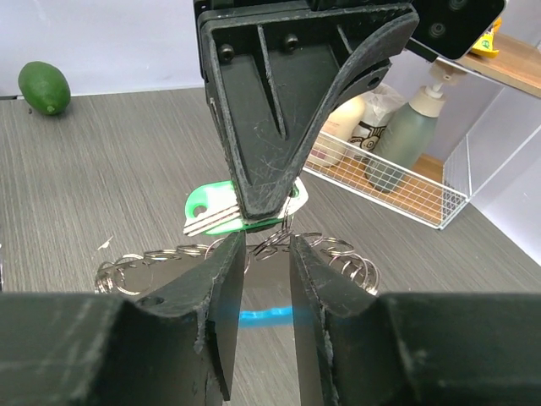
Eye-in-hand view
> I need the width of the green avocado. Measure in meters.
about 0.060m
> Checking: how far is the green avocado from my camera right now? Measure in meters.
about 0.472m
